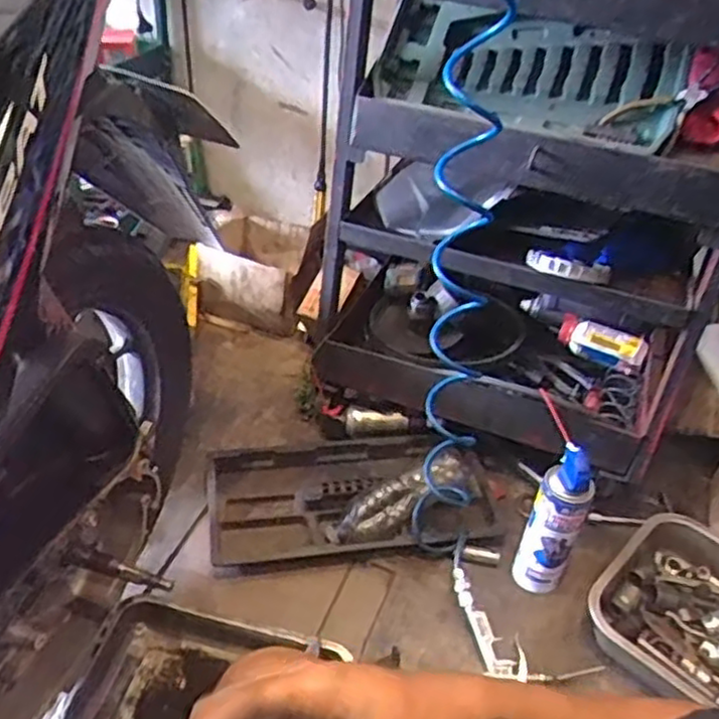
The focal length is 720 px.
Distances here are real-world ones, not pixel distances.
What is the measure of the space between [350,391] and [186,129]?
0.633 m

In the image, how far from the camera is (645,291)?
1043 mm

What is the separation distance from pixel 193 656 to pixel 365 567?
272mm

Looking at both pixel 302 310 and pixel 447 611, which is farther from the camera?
pixel 302 310

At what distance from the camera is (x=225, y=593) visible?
3.271ft

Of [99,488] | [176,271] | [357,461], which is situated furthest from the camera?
[176,271]

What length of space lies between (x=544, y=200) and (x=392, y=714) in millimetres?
742

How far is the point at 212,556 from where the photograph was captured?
40.69 inches

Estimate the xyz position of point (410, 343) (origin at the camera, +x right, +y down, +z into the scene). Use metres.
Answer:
(0.091, -0.028, 1.293)

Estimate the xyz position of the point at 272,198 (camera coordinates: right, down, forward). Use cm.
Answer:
(-22.8, -42.1, 189.8)

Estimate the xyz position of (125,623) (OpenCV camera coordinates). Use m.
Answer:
(-0.308, 0.348, 0.946)

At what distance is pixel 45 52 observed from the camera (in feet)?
1.266

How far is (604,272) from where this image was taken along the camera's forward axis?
1.021 metres

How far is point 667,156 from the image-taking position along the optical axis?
0.872 metres

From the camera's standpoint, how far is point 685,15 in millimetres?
779

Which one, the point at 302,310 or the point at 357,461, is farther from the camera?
the point at 302,310

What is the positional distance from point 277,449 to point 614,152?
0.680 metres

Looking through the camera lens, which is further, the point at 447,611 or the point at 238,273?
the point at 238,273

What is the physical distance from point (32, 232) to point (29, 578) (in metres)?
0.311

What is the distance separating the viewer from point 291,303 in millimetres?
1504

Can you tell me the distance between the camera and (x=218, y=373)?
4.616 ft

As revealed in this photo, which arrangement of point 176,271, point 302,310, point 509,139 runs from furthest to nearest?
point 176,271 → point 302,310 → point 509,139

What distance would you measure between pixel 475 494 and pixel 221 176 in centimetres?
115.1
